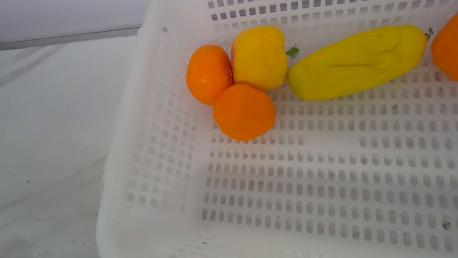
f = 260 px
**Is the yellow fruit at pixel x=258, y=57 too wide for the fingers, given they open to 10 centimeters?**
no

**Compared to the yellow fruit at pixel x=258, y=57, is the white basket at pixel x=122, y=160 more to the left or to the right in this photo?**
left

**I need the image direction: is the white basket at pixel x=122, y=160 up or down from the yellow fruit at pixel x=258, y=57 in this shot?**
down

